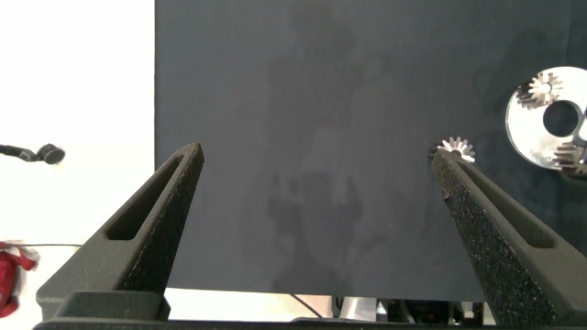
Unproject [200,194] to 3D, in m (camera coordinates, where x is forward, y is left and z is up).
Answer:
(0.453, 0.142, -0.046)

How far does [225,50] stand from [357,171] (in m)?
0.267

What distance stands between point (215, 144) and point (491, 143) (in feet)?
1.309

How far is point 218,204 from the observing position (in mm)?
451

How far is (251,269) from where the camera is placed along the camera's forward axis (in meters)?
0.449

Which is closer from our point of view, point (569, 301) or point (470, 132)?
point (569, 301)

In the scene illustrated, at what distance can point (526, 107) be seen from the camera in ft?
1.336

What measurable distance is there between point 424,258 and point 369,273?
8.2cm

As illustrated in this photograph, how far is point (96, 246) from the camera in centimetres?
7.2

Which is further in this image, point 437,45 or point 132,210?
point 437,45

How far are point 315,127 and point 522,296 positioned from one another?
1.231 ft

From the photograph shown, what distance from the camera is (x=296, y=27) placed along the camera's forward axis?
0.437 meters

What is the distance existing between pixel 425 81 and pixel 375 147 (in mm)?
118

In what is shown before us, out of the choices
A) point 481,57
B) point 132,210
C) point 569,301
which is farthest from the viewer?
point 481,57

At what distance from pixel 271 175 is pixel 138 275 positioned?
1.228ft

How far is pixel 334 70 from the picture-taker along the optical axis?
0.434 m

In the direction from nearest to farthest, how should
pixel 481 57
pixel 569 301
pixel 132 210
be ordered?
pixel 569 301, pixel 132 210, pixel 481 57

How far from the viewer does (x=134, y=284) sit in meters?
0.069

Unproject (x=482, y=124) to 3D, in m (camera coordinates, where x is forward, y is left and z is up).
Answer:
(0.420, -0.270, 0.058)

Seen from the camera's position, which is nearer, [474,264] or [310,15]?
[474,264]

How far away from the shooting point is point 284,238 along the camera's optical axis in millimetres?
445

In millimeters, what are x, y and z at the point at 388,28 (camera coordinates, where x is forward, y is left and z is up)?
(428, -137, 196)

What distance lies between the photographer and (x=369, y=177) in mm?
434
